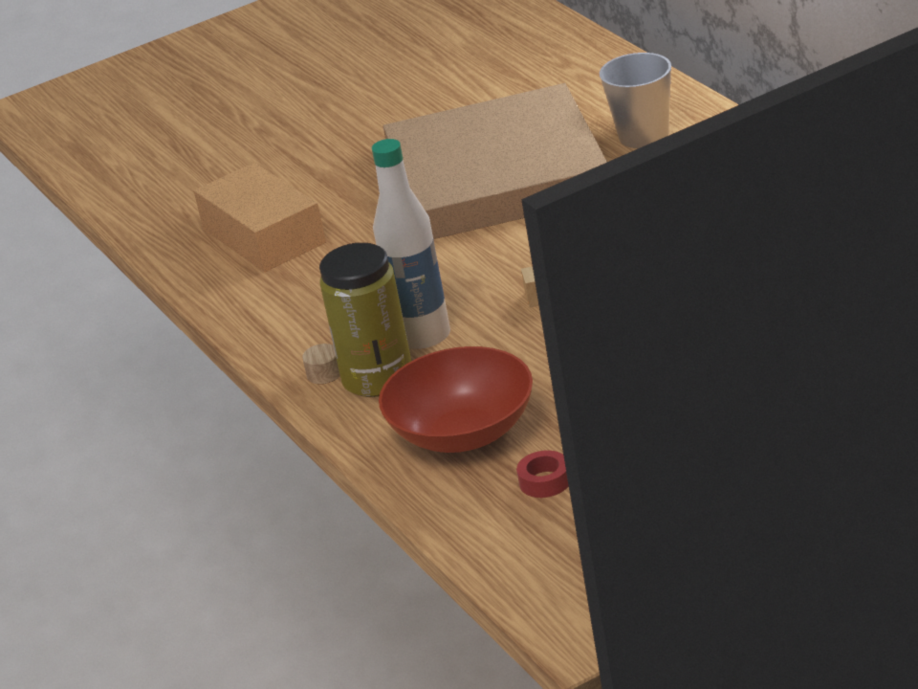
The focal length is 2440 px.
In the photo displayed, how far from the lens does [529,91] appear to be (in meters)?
2.967

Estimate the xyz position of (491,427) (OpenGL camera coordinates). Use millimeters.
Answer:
(32, -81, -2380)

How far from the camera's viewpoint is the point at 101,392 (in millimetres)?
4092

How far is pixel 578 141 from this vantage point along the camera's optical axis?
9.329 feet

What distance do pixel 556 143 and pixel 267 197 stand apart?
34.2 cm

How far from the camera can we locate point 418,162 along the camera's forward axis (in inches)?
112.67

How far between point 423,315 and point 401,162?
174 millimetres

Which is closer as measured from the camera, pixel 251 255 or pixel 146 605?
pixel 251 255

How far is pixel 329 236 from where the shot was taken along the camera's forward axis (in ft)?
9.284

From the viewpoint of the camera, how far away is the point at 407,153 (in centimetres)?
288.3

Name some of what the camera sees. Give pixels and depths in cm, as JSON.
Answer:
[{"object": "bowl", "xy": [456, 398], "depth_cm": 249.9}, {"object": "cylinder", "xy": [320, 364], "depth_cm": 255.9}]

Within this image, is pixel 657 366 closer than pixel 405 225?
Yes

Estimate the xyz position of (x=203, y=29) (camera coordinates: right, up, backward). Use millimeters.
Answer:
(-351, 433, -3358)

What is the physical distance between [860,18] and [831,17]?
0.058 meters

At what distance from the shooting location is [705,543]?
1965 mm

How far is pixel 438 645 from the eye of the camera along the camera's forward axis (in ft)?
11.194

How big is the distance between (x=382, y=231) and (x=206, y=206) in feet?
1.265

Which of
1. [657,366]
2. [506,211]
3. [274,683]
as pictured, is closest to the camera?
[657,366]
